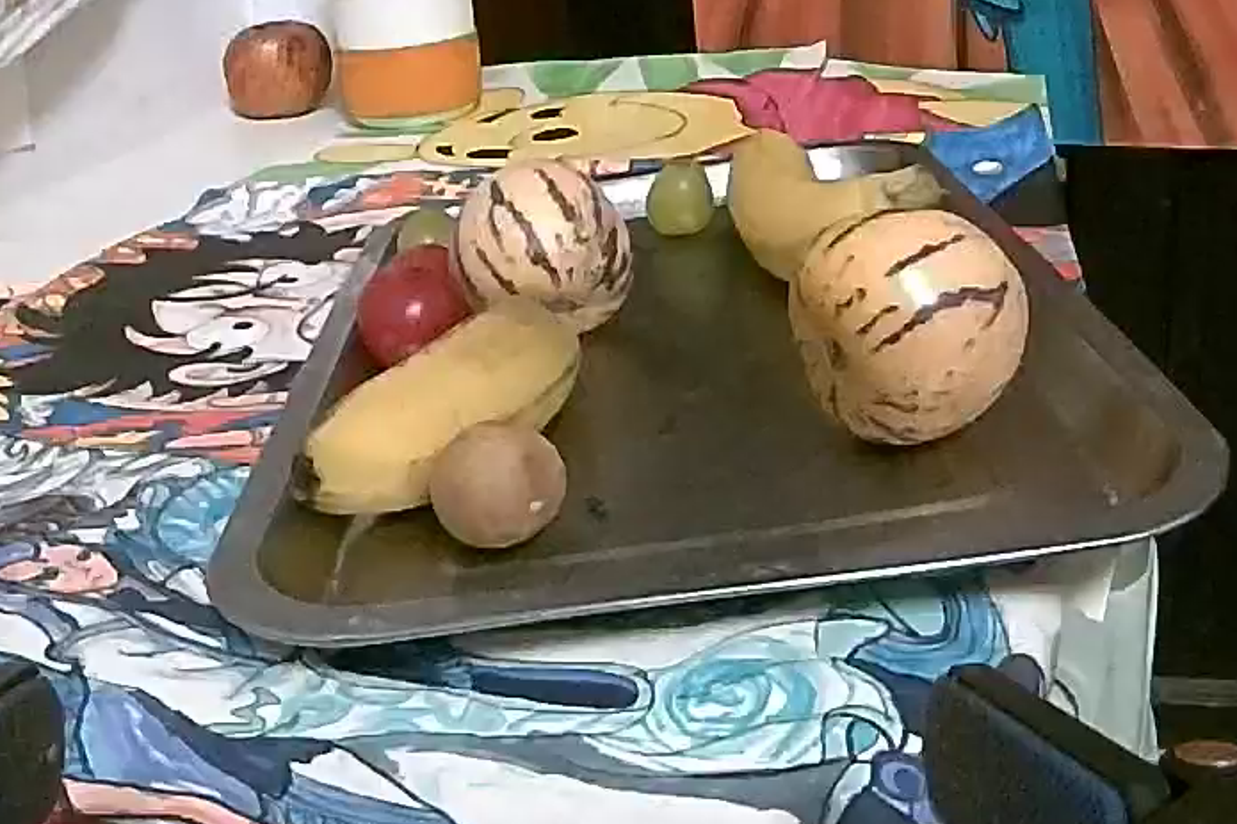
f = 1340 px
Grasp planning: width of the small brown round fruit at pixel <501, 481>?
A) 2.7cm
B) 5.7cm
A) 2.7cm
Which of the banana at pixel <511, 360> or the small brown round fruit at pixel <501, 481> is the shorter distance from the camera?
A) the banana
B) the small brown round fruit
B) the small brown round fruit
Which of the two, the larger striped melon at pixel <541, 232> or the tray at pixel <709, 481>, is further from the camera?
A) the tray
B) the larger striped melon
B) the larger striped melon
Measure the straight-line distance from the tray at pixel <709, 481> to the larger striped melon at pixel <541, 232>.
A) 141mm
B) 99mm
B) 99mm
